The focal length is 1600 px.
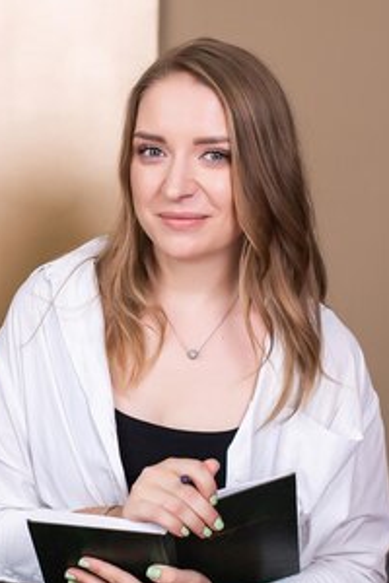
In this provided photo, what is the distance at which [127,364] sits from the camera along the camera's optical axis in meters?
2.53

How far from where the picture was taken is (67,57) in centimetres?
377

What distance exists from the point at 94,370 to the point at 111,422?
89mm

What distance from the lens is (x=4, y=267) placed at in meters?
3.79

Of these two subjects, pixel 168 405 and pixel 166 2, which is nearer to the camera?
pixel 168 405

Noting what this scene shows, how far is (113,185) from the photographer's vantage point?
12.5ft

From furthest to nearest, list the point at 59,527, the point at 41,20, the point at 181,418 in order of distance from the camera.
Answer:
1. the point at 41,20
2. the point at 181,418
3. the point at 59,527

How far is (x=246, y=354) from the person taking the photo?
2546 millimetres

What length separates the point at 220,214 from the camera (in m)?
2.46

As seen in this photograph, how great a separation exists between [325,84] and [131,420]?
171cm

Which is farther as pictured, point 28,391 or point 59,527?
point 28,391

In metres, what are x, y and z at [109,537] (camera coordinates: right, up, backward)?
(-0.11, -0.32, -2.09)

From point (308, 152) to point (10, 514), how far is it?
1.82 metres

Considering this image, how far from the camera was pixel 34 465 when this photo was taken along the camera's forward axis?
2.48m

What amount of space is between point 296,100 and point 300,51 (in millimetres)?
118

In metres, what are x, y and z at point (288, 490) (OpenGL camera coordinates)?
(0.13, -0.27, -2.18)

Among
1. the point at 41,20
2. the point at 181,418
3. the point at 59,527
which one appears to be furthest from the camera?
the point at 41,20

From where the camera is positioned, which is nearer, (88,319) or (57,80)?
(88,319)

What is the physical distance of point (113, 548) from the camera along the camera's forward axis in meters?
2.12

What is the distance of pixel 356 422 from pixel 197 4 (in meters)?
1.71

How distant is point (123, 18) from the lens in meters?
3.78

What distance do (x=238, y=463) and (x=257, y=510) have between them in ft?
0.74

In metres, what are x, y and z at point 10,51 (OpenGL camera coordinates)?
(-0.43, 0.56, -3.74)
